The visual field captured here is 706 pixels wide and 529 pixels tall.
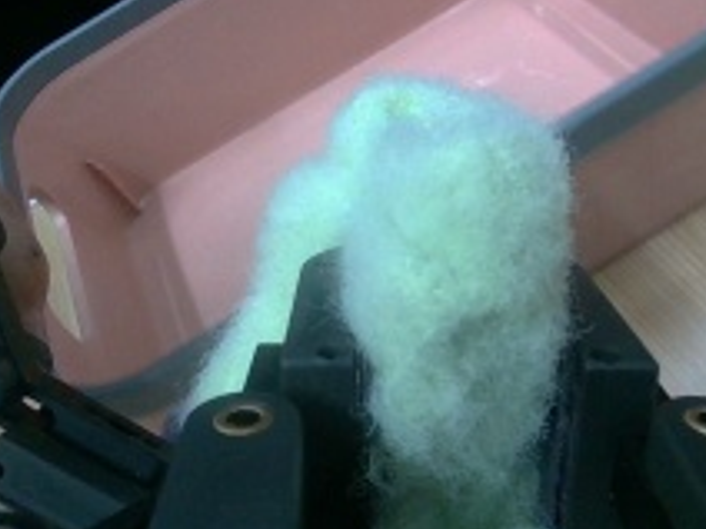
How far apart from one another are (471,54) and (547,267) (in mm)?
292

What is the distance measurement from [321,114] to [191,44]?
0.229ft

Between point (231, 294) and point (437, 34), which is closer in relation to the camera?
point (231, 294)

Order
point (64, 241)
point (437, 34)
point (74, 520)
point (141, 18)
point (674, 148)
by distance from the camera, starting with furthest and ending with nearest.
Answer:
point (437, 34), point (141, 18), point (64, 241), point (674, 148), point (74, 520)

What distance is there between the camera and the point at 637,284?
25.5 centimetres

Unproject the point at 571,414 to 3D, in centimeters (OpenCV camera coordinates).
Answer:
(2.4, 1.6, 7.9)

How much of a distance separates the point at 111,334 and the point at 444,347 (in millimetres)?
231

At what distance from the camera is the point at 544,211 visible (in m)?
0.079

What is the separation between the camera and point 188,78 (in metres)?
0.346

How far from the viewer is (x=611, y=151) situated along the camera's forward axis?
0.210m

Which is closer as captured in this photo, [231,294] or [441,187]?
[441,187]

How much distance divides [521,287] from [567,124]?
128mm

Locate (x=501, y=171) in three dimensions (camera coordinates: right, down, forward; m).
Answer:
(0.016, -0.010, 0.078)

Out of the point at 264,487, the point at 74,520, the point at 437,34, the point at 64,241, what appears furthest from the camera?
the point at 437,34

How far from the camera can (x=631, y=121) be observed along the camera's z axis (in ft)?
0.652

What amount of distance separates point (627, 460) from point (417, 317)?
0.028 m

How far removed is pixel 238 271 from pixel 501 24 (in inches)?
6.90

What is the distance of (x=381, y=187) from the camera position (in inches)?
3.20

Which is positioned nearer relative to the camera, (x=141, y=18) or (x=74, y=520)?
(x=74, y=520)

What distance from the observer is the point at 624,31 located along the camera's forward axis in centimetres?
32.2

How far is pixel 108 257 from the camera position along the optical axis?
32.4 centimetres

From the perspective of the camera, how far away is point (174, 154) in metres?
0.366

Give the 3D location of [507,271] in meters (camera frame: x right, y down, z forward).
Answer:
(0.016, 0.001, 0.076)
